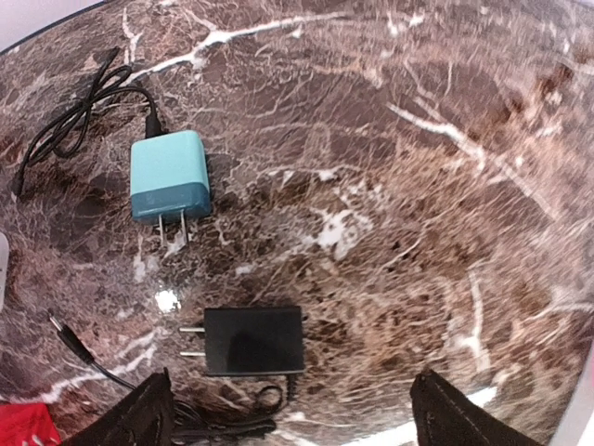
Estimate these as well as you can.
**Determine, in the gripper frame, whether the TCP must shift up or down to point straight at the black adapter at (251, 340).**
down

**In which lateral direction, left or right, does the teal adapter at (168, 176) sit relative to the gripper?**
left

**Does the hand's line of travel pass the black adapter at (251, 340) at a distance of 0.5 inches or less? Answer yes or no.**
no

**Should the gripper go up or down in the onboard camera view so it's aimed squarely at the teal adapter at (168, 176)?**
up

